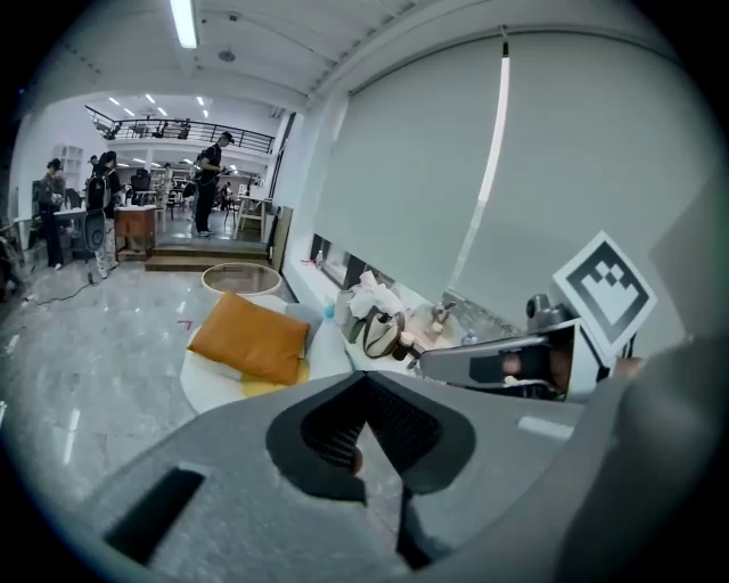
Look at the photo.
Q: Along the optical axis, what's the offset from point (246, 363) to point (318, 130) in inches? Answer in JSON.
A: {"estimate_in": 34.6}
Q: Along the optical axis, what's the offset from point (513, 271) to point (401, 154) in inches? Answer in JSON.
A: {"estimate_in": 15.1}
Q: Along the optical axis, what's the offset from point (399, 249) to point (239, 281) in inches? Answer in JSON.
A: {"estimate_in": 12.5}
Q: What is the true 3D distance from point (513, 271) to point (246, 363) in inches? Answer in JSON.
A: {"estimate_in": 47.2}
